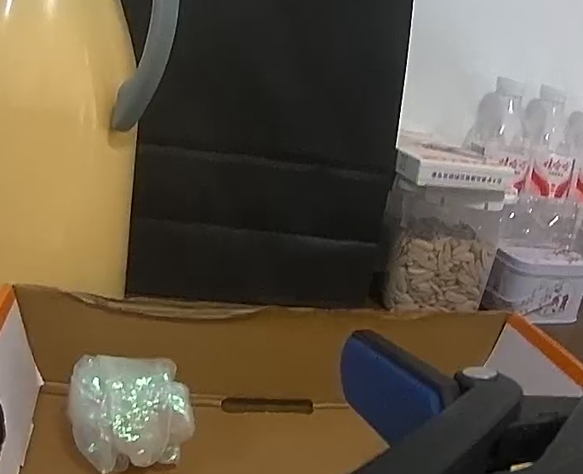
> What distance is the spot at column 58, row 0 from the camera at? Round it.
I'd estimate 34 centimetres.
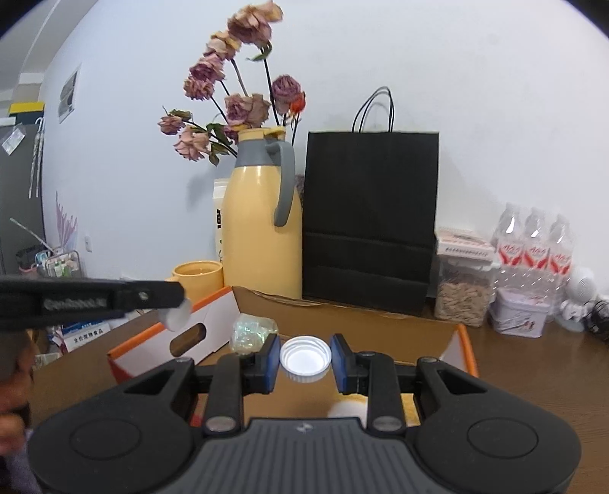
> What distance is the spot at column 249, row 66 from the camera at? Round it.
I'd estimate 60 centimetres.
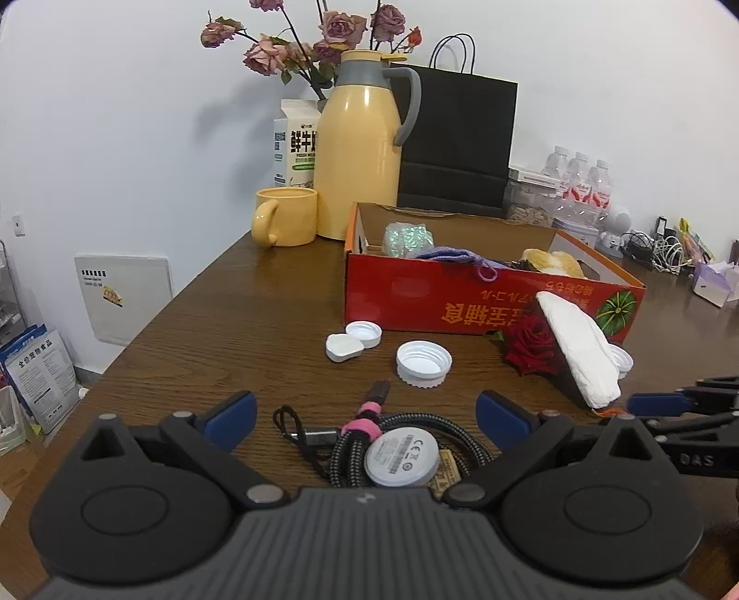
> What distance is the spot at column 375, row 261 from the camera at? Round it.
I'd estimate 28 centimetres.
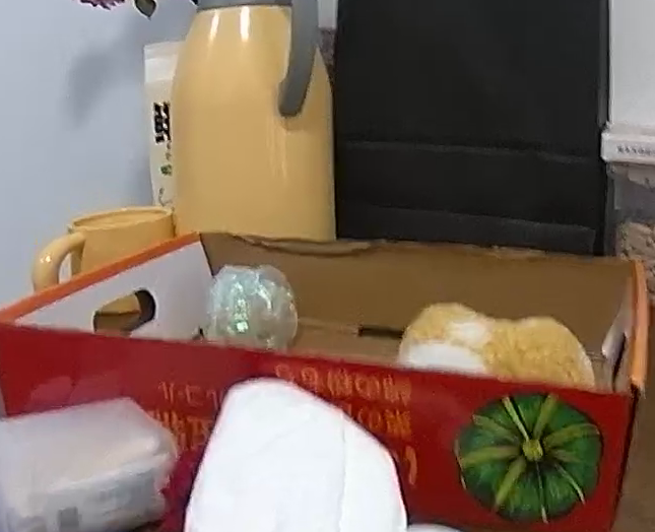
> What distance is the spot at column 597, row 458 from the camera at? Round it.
I'd estimate 27 centimetres.
